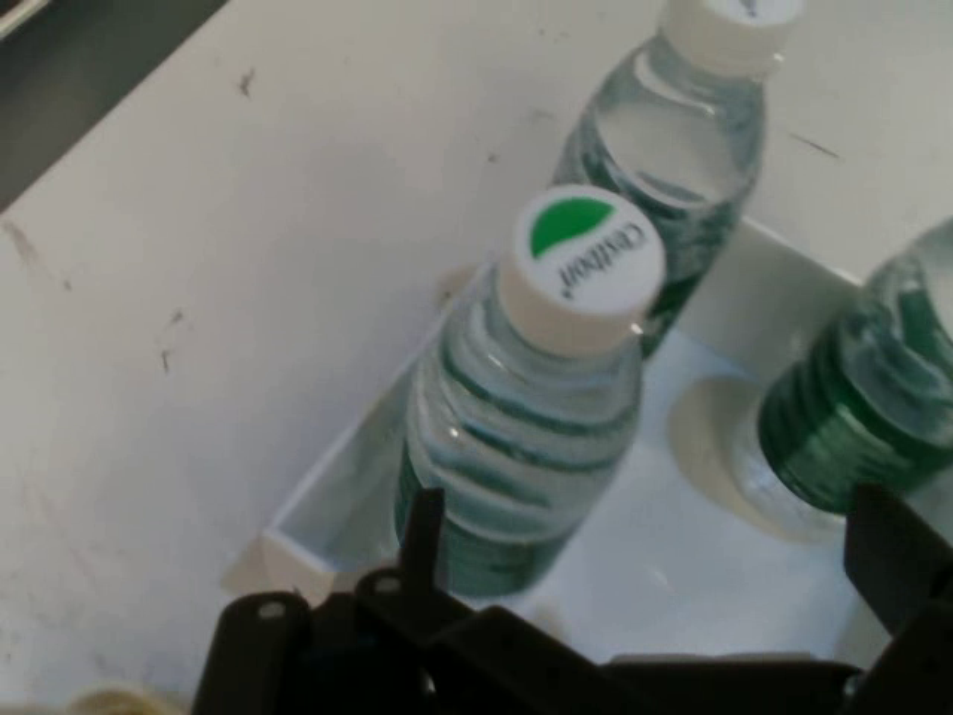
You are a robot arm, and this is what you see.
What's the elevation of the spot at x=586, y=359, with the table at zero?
16 cm
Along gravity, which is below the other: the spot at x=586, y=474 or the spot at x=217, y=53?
the spot at x=217, y=53
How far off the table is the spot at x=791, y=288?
6 cm
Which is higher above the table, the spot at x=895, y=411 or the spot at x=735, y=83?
the spot at x=735, y=83
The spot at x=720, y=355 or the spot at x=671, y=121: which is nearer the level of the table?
the spot at x=720, y=355
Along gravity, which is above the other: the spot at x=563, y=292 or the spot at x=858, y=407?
the spot at x=563, y=292
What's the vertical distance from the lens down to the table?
33 cm
